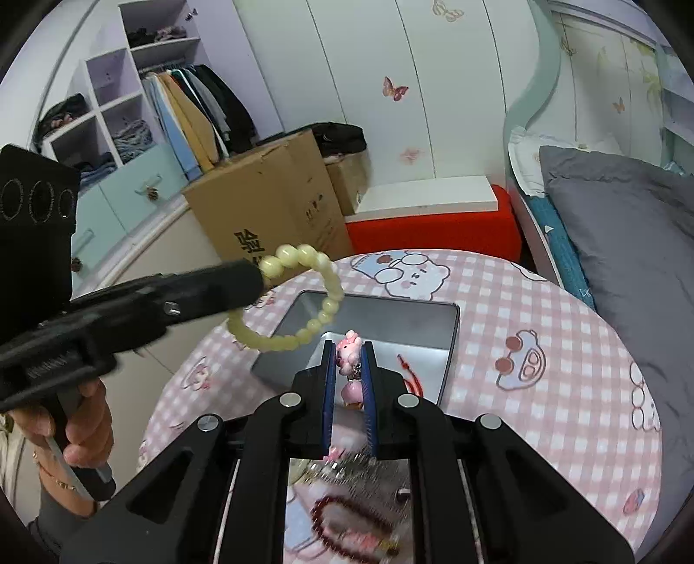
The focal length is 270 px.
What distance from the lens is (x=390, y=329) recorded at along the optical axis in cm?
23.6

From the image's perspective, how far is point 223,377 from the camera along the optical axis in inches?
10.95

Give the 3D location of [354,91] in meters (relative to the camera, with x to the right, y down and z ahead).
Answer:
(0.040, -0.901, 1.035)

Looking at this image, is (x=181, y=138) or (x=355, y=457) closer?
(x=355, y=457)

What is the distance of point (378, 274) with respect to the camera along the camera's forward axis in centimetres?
33.0

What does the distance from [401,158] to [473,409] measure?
128.2 cm

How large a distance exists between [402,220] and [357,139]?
1.381 ft

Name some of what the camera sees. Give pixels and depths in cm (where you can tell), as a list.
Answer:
- pink charm (348,349)
- pale yellow bead bracelet (299,299)
- metal tray (451,342)
- counter (541,347): 19.3 cm

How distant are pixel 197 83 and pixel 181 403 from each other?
1.316 metres

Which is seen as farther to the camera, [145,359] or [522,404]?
[145,359]

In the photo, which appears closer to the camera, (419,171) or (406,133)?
(406,133)

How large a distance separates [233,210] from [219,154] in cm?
42.5

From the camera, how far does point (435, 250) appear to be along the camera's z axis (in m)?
0.331

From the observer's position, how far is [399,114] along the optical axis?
106.6 cm

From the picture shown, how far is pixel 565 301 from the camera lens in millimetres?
215

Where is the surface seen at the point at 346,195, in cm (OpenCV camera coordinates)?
(0.1, -37.4, 111.0)

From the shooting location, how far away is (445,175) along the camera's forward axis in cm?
121.7

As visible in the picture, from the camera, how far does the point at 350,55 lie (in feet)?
2.956
